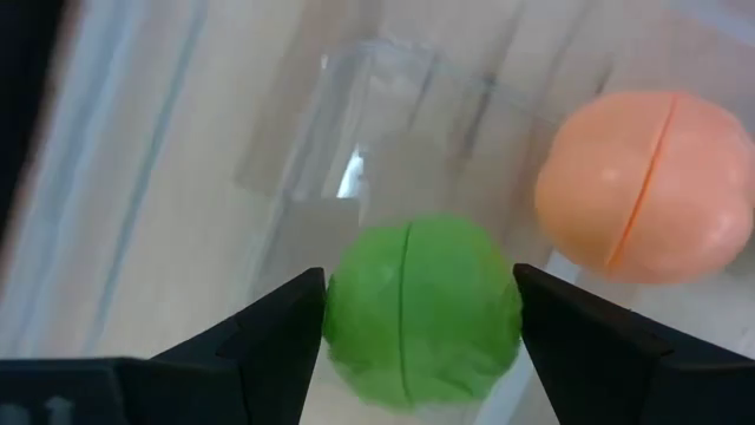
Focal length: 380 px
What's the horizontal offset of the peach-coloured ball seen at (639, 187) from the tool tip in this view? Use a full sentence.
The lateral offset of the peach-coloured ball seen at (639, 187) from the gripper fingertips is 4.7 centimeters right.
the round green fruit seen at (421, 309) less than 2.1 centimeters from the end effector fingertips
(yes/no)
No.
